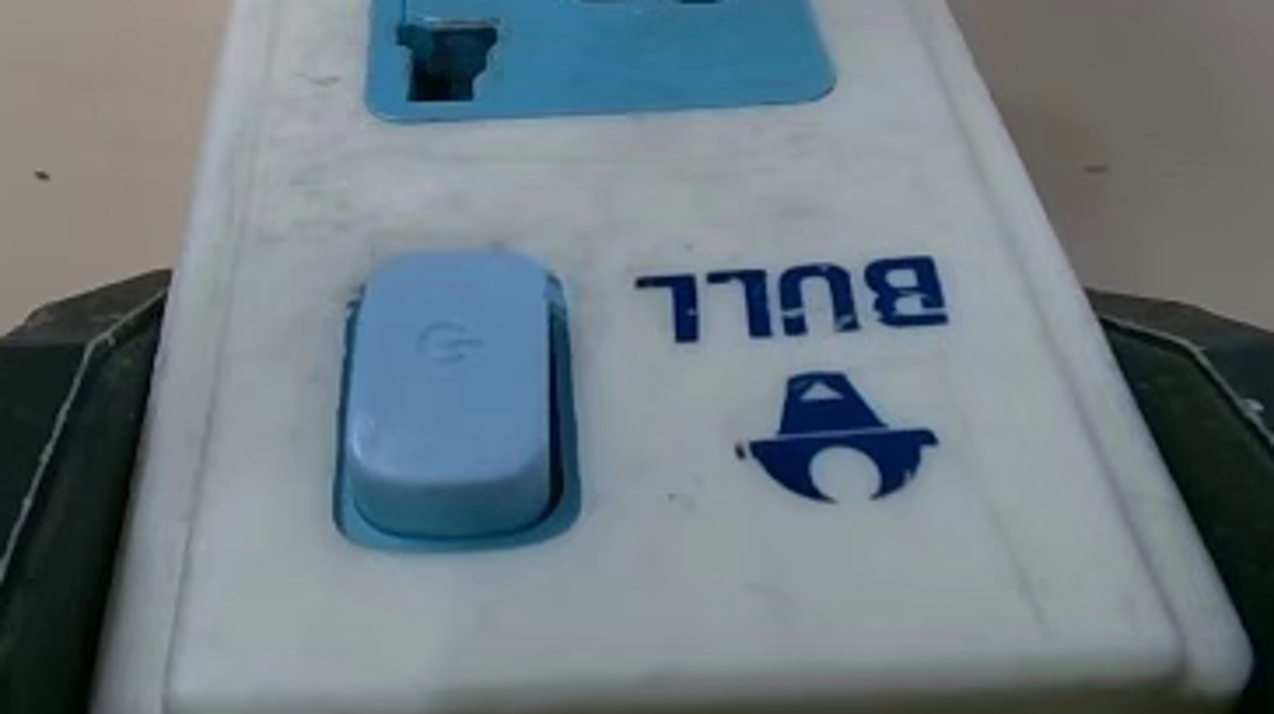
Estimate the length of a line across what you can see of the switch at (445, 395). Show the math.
Real size ~ 1.0 cm
Endpoints: (348, 395), (554, 395)
Size in the image = 554 - 348 = 206 px
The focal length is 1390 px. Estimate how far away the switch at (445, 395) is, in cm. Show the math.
Depth = focal length * real size / size in the image = 1390 * 1.0 / 206 = 6.7 cm
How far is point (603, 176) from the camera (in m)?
0.085
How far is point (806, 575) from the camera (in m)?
0.065
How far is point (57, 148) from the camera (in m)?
0.143
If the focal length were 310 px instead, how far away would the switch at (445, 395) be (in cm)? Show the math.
Depth = focal length * real size / size in the image = 310 * 1.0 / 206 = 1.5 cm
